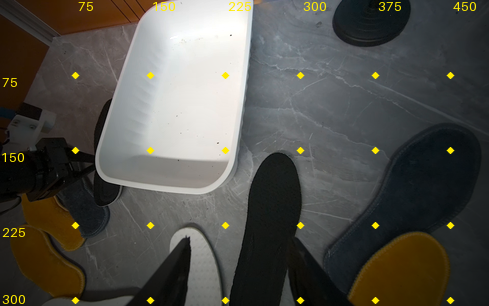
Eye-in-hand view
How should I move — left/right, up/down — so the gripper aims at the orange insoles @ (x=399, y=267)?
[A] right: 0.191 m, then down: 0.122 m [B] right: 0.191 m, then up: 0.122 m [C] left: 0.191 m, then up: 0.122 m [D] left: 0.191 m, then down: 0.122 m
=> A
